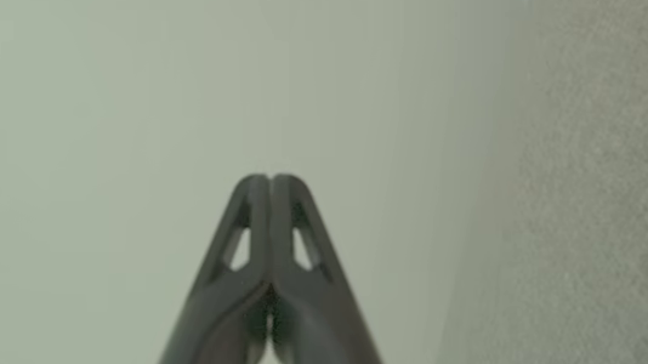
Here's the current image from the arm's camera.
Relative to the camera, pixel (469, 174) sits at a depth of 32.1 in.
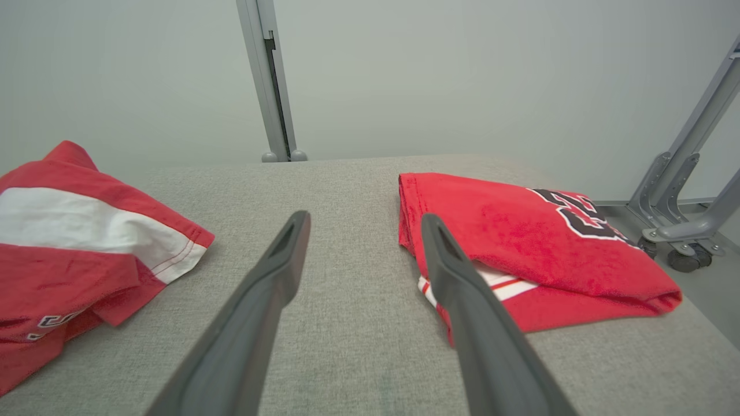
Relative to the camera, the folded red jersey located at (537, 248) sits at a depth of 8.7 in.
